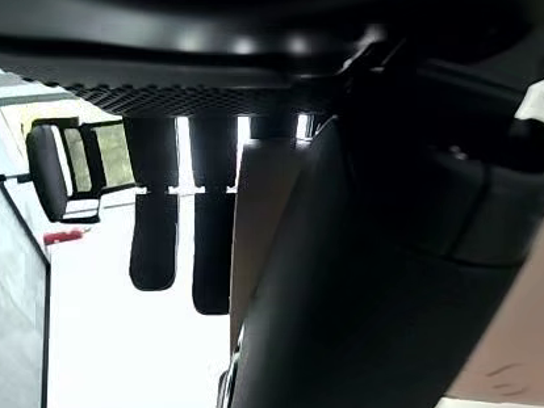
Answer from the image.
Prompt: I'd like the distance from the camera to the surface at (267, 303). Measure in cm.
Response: about 9.0 centimetres

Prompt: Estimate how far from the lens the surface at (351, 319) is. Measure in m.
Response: about 0.076 metres

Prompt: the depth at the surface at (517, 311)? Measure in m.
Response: about 0.099 metres

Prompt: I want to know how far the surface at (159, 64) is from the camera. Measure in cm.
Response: about 6.5 centimetres

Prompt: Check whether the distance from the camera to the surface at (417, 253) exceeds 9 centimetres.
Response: no

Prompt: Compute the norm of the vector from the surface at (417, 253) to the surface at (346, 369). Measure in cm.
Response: about 3.0 centimetres

